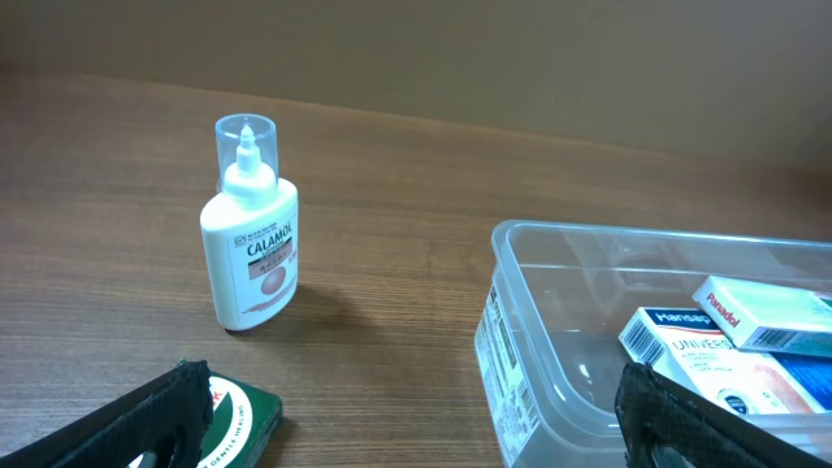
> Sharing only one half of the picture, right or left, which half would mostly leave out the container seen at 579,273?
left
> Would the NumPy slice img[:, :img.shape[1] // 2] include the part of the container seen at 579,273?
no
